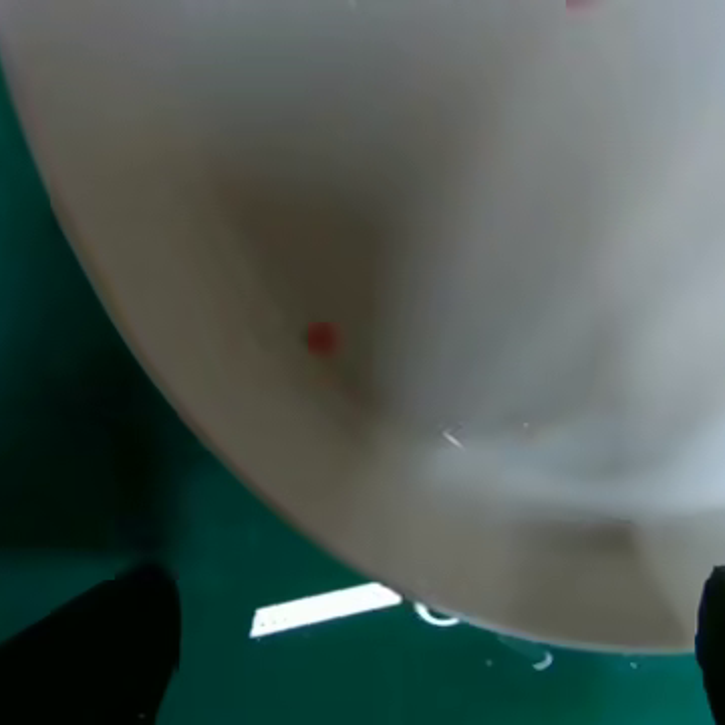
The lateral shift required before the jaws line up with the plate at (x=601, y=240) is 2.7 cm to the right.
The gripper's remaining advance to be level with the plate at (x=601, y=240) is 3.2 cm.
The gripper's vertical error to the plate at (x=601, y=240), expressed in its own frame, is 4.4 cm up.
